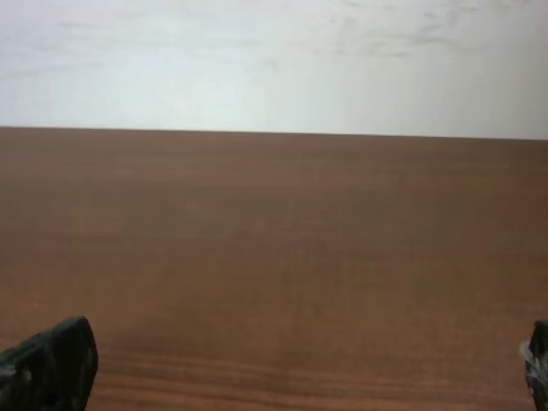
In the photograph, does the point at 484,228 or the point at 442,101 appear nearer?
the point at 484,228

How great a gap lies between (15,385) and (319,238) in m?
0.349

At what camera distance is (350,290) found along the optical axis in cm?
35.1

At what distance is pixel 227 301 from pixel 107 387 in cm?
9.8

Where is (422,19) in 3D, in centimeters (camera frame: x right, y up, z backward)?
(18.2, 22.9, -51.8)

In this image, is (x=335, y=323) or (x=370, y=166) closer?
(x=335, y=323)

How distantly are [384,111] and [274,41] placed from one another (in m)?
0.173

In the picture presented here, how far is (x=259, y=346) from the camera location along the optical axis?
31.1cm

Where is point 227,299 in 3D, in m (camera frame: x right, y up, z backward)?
(-0.036, -0.073, -0.352)

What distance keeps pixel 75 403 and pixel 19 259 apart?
0.363 metres

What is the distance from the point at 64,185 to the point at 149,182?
0.096 m

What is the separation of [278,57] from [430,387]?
0.436 metres

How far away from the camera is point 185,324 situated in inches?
13.05

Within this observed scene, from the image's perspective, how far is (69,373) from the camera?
0.090 metres

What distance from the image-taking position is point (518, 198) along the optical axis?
45.4 cm

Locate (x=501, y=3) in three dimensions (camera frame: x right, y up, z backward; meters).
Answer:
(0.272, 0.243, -0.495)

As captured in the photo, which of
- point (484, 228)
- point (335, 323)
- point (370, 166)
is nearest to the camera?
point (335, 323)

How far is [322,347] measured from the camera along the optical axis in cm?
30.6

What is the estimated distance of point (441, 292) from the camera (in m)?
0.343

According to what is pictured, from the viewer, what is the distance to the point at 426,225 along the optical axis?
419mm

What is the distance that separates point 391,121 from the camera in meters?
0.591

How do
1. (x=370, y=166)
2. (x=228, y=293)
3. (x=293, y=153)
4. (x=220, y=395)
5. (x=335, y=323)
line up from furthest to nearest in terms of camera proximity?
(x=293, y=153) > (x=370, y=166) > (x=228, y=293) > (x=335, y=323) > (x=220, y=395)

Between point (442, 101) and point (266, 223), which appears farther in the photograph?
point (442, 101)
